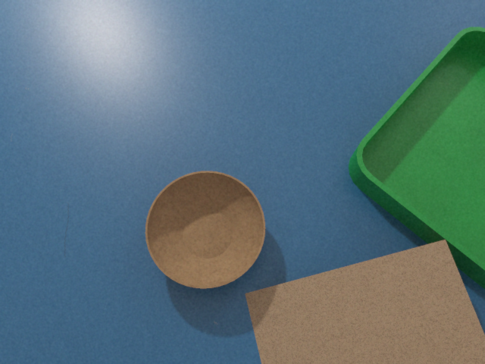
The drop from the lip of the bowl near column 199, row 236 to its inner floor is 2.5 centimeters.
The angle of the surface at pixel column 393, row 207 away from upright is 0 degrees.
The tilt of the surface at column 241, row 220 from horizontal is 33 degrees.
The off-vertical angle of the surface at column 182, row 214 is 60 degrees.
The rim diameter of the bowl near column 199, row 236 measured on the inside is 9.6 centimeters.
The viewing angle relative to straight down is 20 degrees.
